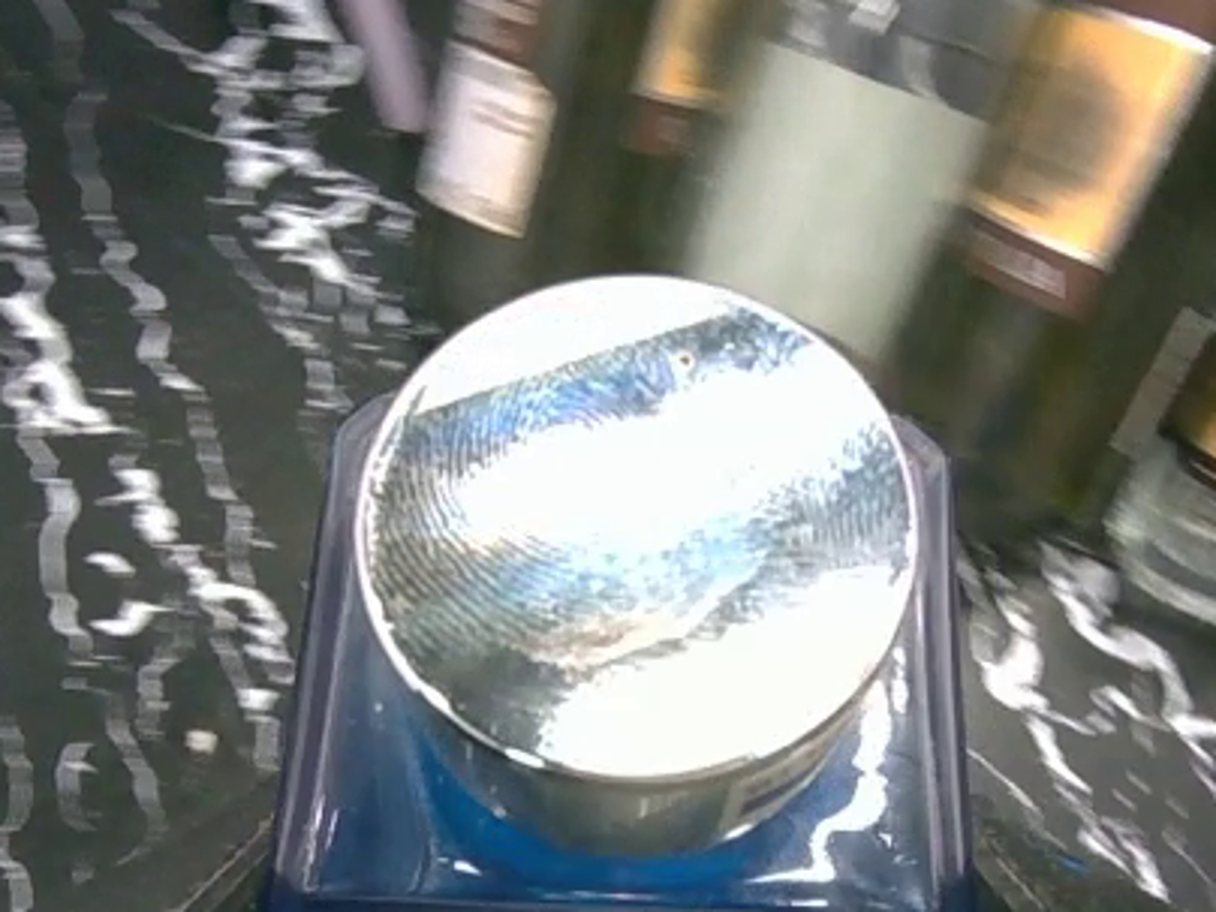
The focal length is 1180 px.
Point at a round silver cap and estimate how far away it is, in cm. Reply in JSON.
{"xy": [636, 546], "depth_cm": 8.4}
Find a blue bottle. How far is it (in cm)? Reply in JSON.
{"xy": [534, 853], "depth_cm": 9.6}
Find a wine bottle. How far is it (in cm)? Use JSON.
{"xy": [1103, 221], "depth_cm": 31.7}
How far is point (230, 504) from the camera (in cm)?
39.3
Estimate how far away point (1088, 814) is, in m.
0.387
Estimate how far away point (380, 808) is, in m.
0.100
